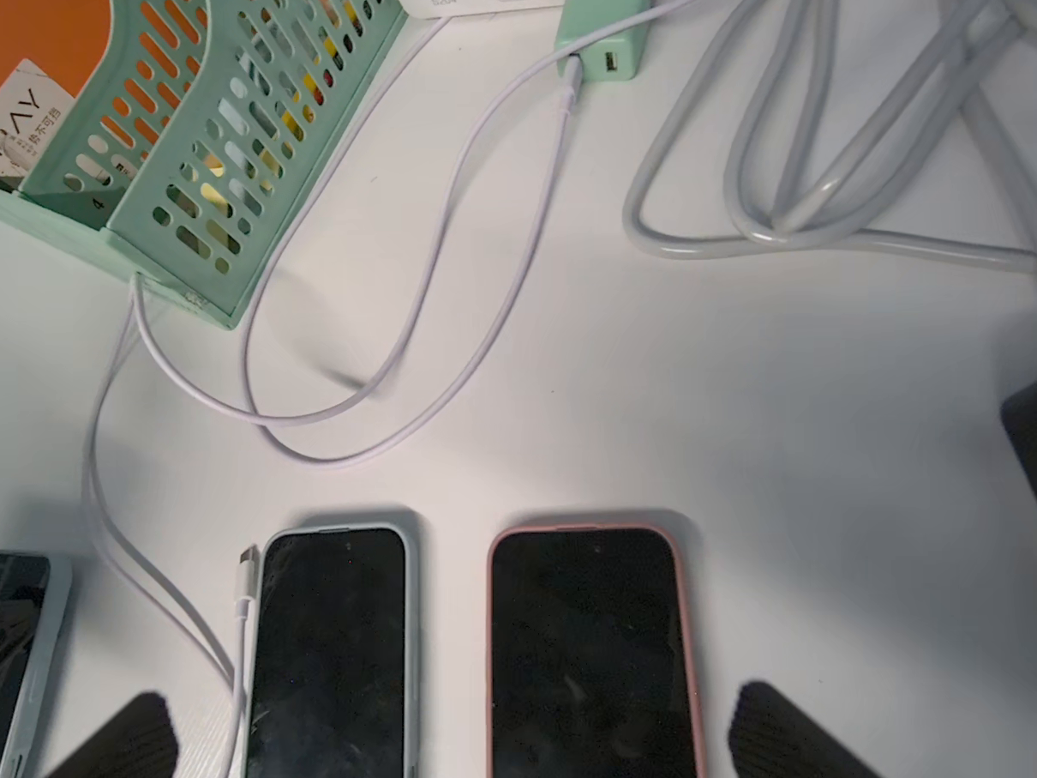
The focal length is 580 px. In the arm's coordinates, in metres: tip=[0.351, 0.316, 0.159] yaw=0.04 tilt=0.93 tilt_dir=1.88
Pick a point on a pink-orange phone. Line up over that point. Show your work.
Pink-orange phone: at (590, 693)
Spot straight below the gripper: (563, 679)
Error right in the picture ≈ 0.010 m
Error up in the picture ≈ -0.004 m
Picture right, in the arm's axes = (cos(yaw), sin(yaw)) = (cos(0.04), sin(0.04)) = (0.999, 0.040)
Picture up, in the arm's axes = (-sin(yaw), cos(yaw)) = (-0.040, 0.999)
Move = error right × picture right + error up × picture up = 0.010 × (0.999, 0.040) + (-0.004) × (-0.040, 0.999) = (0.010, -0.004) m
Target = tip + move = (0.351, 0.316) + (0.010, -0.004) = (0.361, 0.312) m
Length of the move = √(0.010² + (-0.004)²) = 0.011 m
Lined up before moving (within 0.02 m)? 0.011 < 0.02, so yes
